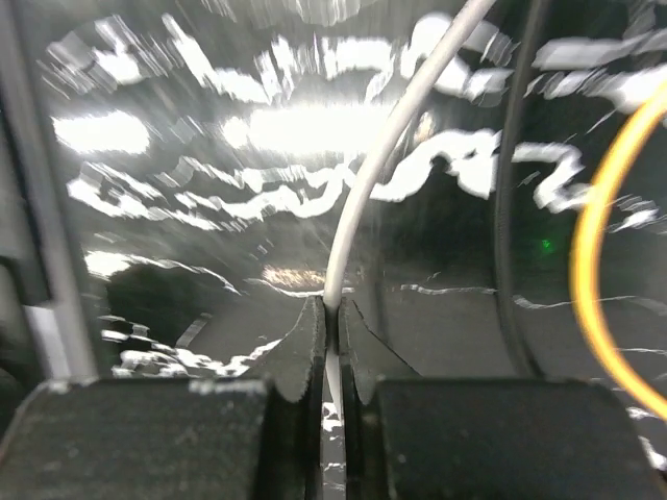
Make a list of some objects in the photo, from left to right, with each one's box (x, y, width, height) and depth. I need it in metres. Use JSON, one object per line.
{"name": "black cable", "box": [494, 0, 57, 378], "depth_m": 0.179}
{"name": "yellow cable", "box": [570, 83, 97, 338], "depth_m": 0.142}

